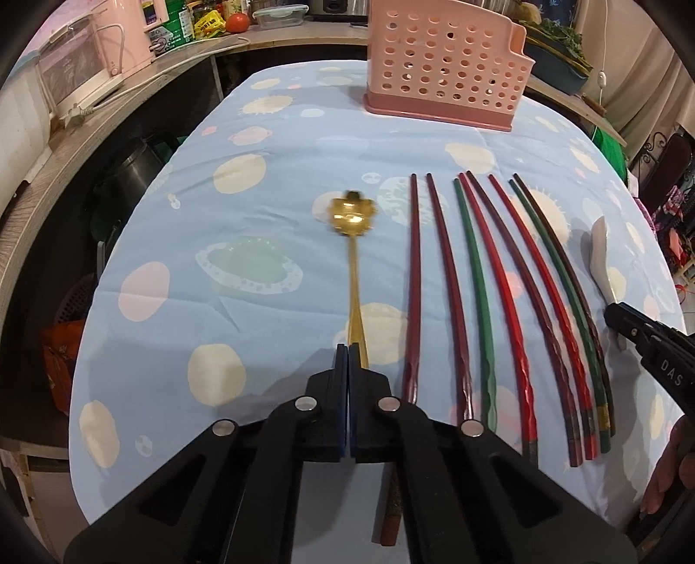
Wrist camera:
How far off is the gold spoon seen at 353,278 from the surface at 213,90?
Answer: About 60.5 cm
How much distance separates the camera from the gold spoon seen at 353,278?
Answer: About 14.9 cm
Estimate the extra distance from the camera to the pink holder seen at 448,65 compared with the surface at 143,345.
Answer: About 6.2 cm
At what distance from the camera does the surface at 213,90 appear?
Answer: About 43.5 cm
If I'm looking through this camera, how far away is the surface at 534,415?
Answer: About 10.9 cm
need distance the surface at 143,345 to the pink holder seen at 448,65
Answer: About 34.3 cm
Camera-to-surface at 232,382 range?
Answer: About 11.9 cm
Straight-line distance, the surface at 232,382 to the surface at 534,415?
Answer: About 16.5 cm
